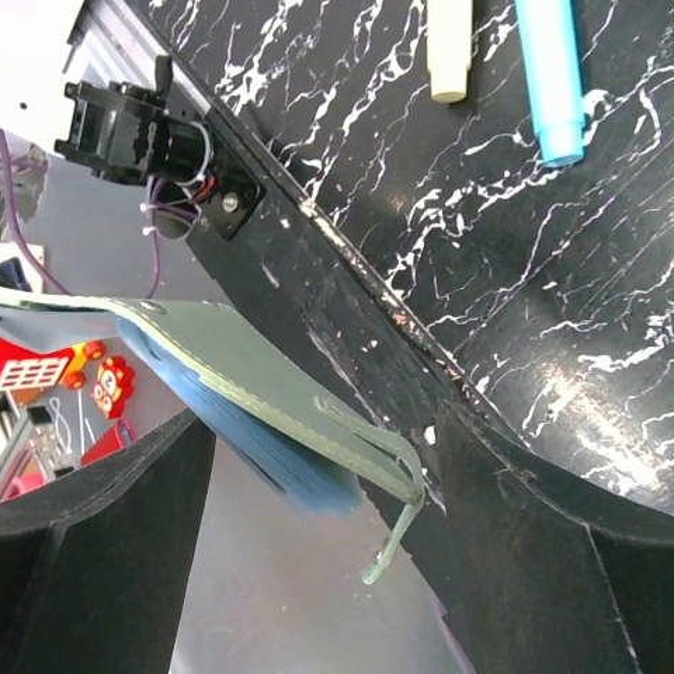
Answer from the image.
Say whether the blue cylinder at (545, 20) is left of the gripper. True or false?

false

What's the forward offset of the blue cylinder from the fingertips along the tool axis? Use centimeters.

30.5 centimetres

